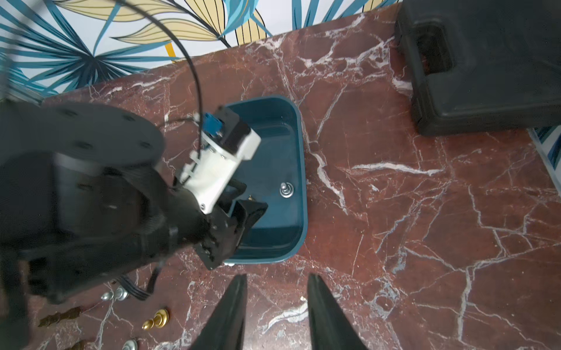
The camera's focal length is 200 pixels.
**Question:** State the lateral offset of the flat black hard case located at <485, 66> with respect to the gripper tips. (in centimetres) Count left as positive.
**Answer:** -28.5

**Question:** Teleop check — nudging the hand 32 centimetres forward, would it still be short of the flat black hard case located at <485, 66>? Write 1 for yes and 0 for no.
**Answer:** 0

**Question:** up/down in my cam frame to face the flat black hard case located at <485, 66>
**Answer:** up

